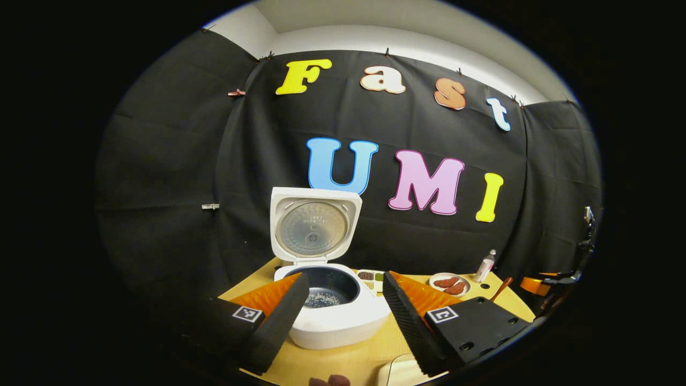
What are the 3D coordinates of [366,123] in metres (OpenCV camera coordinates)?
(0.103, -0.383, 0.710)

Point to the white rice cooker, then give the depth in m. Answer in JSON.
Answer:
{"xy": [335, 317], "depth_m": 0.238}

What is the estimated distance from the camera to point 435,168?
70.1 cm

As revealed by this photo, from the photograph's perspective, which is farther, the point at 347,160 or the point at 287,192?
the point at 347,160

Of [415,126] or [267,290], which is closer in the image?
[267,290]

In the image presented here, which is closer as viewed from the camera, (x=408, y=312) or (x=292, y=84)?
(x=408, y=312)

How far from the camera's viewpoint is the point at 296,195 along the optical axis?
37.0 cm

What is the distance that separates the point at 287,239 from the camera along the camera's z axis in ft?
1.372

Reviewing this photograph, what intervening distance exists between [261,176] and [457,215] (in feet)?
3.186

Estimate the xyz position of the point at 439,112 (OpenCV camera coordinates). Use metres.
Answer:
(0.474, -0.472, 0.653)

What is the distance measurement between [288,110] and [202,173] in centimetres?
55.9

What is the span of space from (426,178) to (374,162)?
255mm

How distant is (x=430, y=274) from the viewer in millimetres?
737

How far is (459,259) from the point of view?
2.268 feet

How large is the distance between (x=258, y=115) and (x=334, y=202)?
70.1cm

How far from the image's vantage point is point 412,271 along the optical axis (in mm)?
763

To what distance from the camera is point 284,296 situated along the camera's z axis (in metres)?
0.097

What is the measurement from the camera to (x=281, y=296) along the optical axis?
0.098 m
